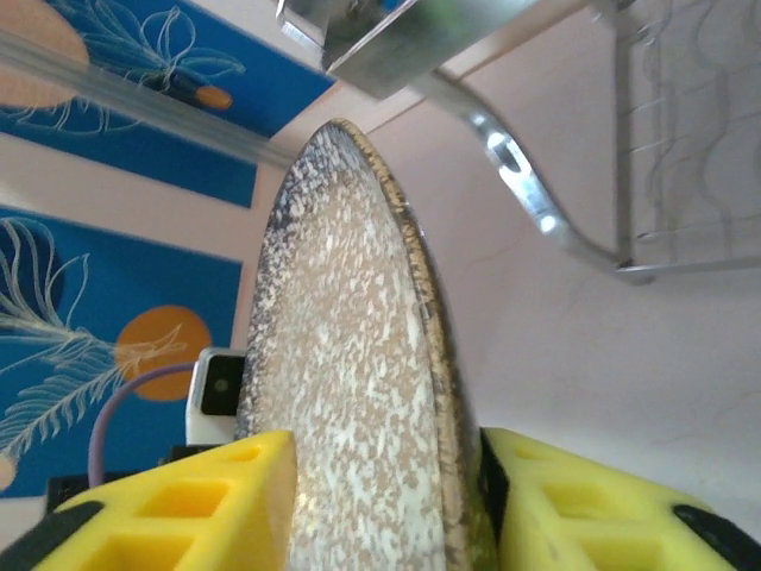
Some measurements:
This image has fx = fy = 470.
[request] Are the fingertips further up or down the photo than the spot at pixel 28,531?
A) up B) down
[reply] A
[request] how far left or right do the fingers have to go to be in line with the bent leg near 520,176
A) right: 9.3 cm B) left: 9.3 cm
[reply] A
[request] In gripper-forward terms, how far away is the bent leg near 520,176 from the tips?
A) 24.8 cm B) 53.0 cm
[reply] A
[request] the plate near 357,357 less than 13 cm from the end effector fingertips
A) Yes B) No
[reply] A
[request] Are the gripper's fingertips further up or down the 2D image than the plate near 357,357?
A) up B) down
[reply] B
